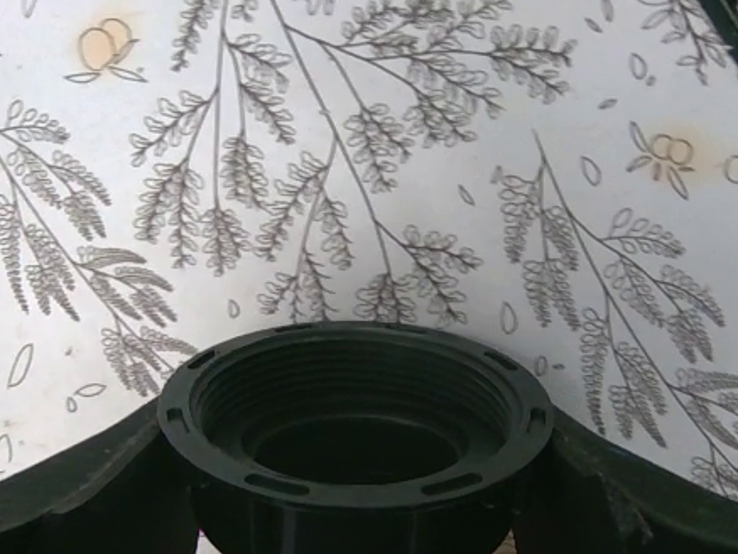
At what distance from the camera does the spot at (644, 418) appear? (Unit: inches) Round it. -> Close to 6 in.
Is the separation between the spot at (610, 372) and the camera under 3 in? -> no
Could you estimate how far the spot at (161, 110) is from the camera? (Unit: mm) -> The camera is 157 mm from the spot at (161, 110).
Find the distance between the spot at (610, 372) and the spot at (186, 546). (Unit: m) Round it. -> 0.10 m
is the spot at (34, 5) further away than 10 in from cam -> no
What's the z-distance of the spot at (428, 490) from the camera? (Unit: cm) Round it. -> That's 10 cm.
